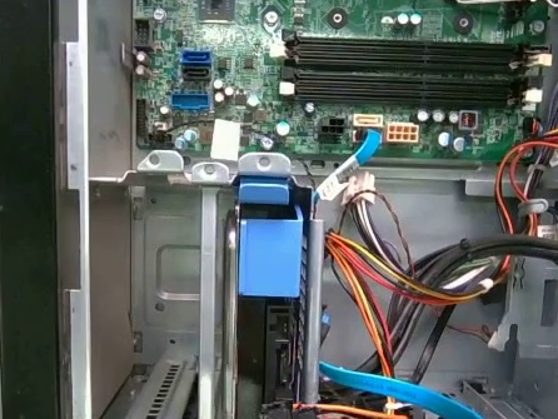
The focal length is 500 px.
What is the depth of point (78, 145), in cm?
15.2
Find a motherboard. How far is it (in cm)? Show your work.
Location: (307, 46)
Opposite edges: (133, 46), (549, 54)
Size in pixels = √((549 - 133)² + (54 - 46)²) = 416 px
Real size ≈ 23.4 cm
Depth = focal length × real size / size in pixels = 500 × 23.4 / 416 = 28.1 cm
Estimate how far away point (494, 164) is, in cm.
30.6
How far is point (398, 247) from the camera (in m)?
0.315
